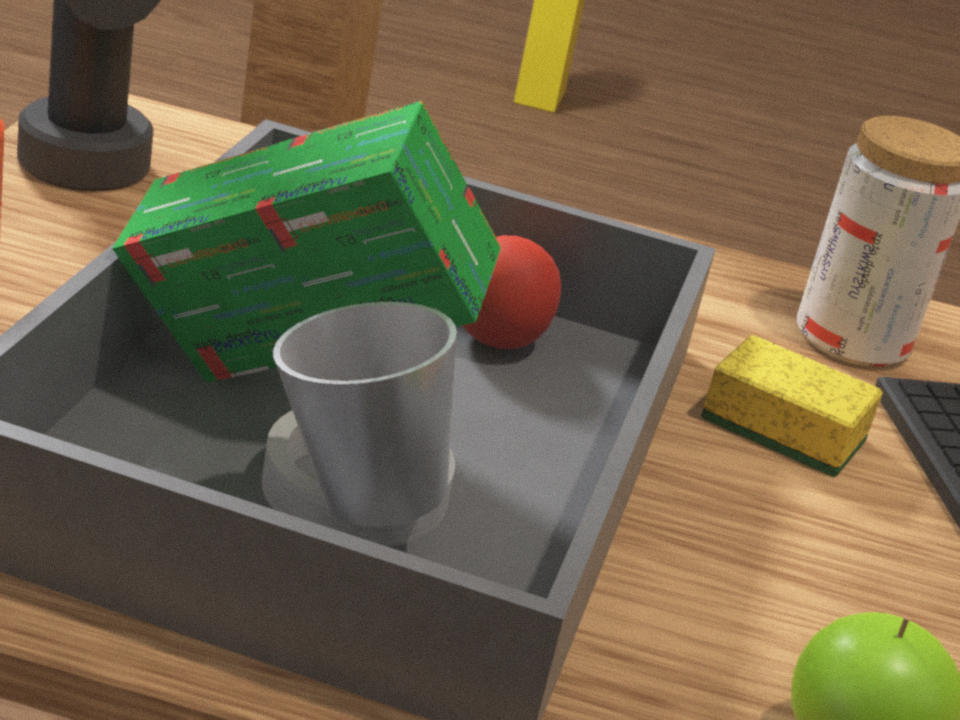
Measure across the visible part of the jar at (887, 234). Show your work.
Actual size ~ 16.1 cm
Endpoints: (848, 362), (923, 121)
Size in the image = sqrt((923 - 848)**2 + (362 - 121)**2) = 252 px
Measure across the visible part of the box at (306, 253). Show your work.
Actual size ~ 18.3 cm
Endpoints: (148, 300), (476, 203)
Size in the image = sqrt((476 - 148)**2 + (300 - 203)**2) = 342 px
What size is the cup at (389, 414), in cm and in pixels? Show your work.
Actual size ~ 10.8 cm
Endpoints: (351, 305), (425, 514)
Size in the image = sqrt((425 - 351)**2 + (514 - 305)**2) = 222 px
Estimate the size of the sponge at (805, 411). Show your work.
Actual size ~ 9.7 cm
Endpoints: (714, 372), (866, 437)
Size in the image = sqrt((866 - 714)**2 + (437 - 372)**2) = 165 px
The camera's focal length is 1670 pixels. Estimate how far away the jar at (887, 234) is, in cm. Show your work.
Depth = focal length * actual size / size in the image = 1670 * 16.1 / 252 = 106.7 cm
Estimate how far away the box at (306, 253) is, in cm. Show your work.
Depth = focal length * actual size / size in the image = 1670 * 18.3 / 342 = 89.4 cm
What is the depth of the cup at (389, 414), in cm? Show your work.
Depth = focal length * actual size / size in the image = 1670 * 10.8 / 222 = 81.2 cm
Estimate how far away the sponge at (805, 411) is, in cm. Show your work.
Depth = focal length * actual size / size in the image = 1670 * 9.7 / 165 = 98.2 cm
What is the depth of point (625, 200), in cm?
334.0
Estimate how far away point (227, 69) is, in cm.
356.1
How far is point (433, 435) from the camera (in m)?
0.771
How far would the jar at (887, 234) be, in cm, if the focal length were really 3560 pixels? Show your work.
Depth = focal length * actual size / size in the image = 3560 * 16.1 / 252 = 227.4 cm
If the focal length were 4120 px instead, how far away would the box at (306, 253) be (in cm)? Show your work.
Depth = focal length * actual size / size in the image = 4120 * 18.3 / 342 = 220.5 cm
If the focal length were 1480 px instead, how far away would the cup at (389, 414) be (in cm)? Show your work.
Depth = focal length * actual size / size in the image = 1480 * 10.8 / 222 = 72.0 cm
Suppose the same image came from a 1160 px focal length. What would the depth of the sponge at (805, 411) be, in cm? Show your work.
Depth = focal length * actual size / size in the image = 1160 * 9.7 / 165 = 68.2 cm
